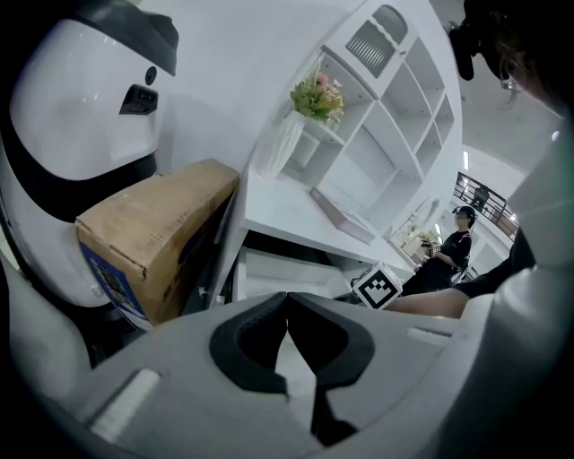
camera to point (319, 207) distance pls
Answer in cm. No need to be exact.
approximately 46 cm
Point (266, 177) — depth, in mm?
approximately 416 mm
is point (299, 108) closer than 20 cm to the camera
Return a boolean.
false
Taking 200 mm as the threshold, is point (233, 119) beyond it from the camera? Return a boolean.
true
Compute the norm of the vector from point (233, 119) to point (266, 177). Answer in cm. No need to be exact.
approximately 45 cm
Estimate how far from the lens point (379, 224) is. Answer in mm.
approximately 988 mm
